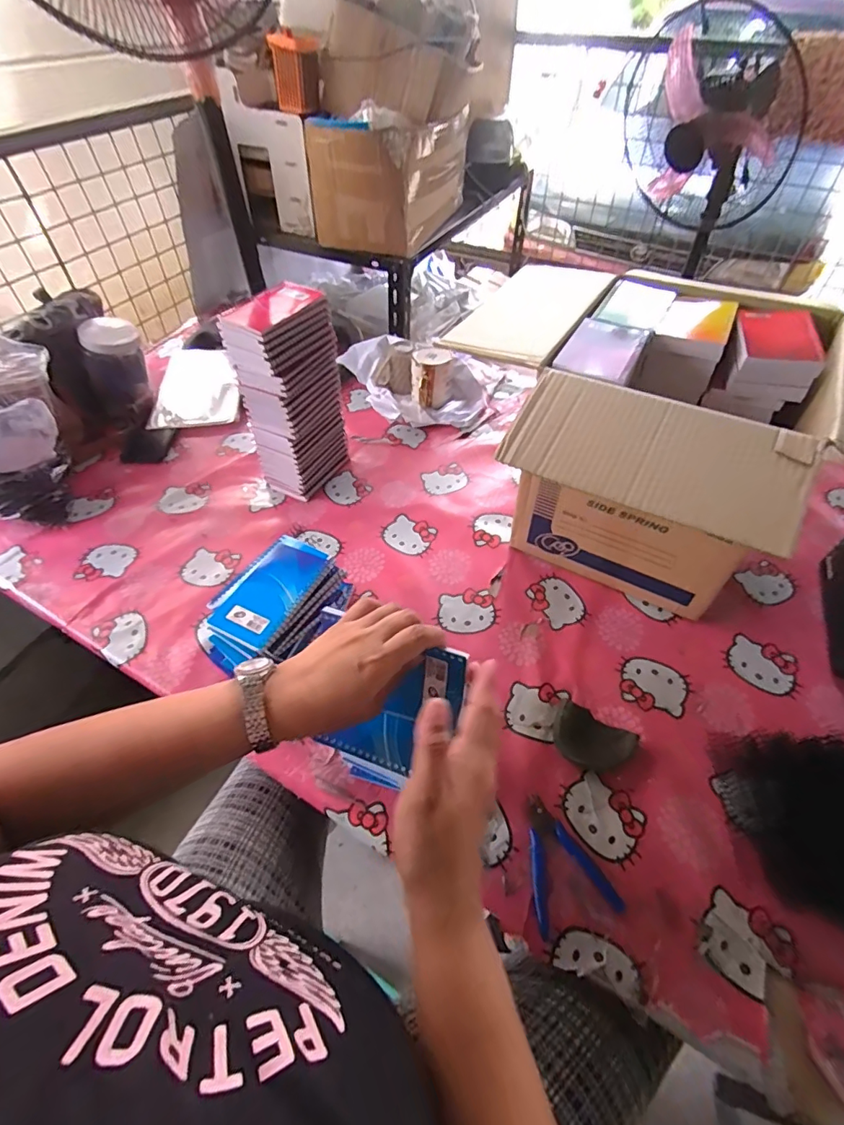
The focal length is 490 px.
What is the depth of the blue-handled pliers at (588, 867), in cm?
50.5
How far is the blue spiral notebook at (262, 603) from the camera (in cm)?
57.8
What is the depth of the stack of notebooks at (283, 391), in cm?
77.5
